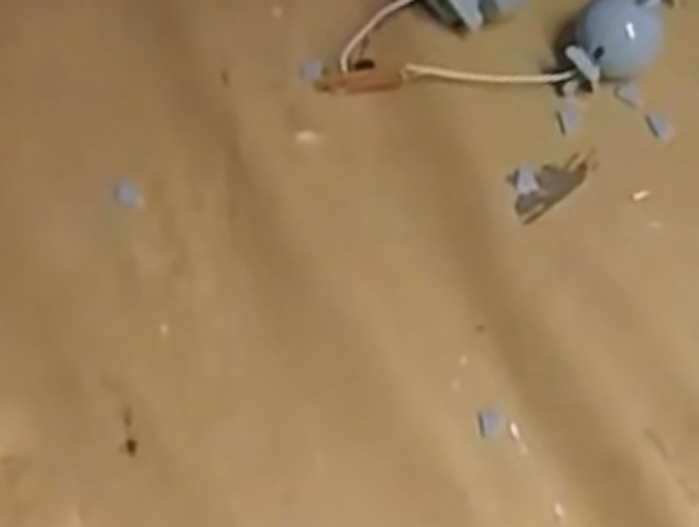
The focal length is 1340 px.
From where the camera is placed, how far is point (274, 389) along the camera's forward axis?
36.0cm

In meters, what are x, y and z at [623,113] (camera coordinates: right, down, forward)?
(0.078, -0.043, 0.377)

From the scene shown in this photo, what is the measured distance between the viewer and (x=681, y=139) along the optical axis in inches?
14.68

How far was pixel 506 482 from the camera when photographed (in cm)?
33.8

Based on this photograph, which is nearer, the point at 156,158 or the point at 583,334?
the point at 583,334

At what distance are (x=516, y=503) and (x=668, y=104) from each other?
12.3cm

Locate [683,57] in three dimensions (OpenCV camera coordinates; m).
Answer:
(0.096, -0.060, 0.380)

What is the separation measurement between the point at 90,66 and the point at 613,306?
0.171m

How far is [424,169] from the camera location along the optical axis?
374 millimetres

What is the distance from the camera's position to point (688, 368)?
34.3 cm

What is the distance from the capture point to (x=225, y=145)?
39.0 cm

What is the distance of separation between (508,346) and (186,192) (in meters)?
0.104

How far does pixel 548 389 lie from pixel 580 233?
0.046 meters

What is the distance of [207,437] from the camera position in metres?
0.357

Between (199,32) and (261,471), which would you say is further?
(199,32)

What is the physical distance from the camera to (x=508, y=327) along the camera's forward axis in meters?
0.352

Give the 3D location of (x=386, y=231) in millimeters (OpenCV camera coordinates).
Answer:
(10, -9, 371)

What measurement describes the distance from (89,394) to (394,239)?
91 millimetres

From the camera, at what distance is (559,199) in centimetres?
36.7

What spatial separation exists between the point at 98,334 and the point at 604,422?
138mm
